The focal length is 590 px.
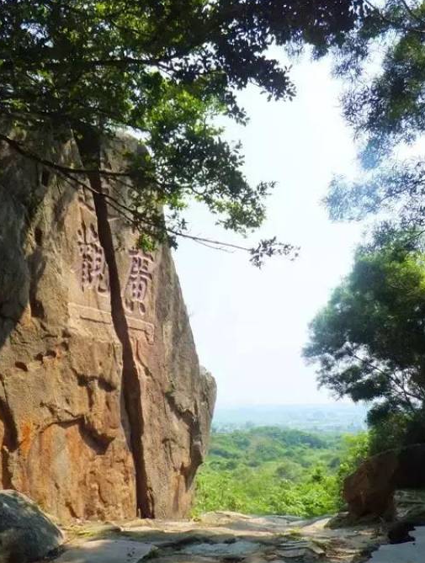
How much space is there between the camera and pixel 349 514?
6909mm

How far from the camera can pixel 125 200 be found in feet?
25.6

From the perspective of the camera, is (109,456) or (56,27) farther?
(109,456)

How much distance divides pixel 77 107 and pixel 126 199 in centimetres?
340

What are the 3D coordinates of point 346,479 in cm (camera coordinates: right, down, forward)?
(165, 244, 716)

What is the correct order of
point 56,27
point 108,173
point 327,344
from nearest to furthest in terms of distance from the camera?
1. point 56,27
2. point 108,173
3. point 327,344

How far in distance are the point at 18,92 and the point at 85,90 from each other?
52 centimetres

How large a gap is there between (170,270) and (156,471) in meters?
3.00

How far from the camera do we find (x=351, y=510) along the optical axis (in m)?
6.90

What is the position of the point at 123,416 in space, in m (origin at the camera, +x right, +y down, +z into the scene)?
(-1.17, 1.79, 7.65)

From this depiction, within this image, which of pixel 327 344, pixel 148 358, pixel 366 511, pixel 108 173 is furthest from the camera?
pixel 327 344

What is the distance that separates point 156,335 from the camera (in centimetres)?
846

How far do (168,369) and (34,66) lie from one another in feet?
17.3

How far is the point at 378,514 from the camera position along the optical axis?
21.3 feet

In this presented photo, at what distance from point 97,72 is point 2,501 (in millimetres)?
3577

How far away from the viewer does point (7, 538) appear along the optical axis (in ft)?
13.6

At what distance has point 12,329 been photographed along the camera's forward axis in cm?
604

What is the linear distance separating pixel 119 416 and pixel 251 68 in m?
4.82

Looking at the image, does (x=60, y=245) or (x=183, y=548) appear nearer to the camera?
(x=183, y=548)

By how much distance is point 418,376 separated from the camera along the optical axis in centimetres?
1177

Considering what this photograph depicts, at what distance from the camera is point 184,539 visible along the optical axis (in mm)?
4903

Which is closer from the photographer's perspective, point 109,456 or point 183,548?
point 183,548

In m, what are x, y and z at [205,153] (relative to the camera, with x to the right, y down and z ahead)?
(-0.06, -1.08, 5.01)
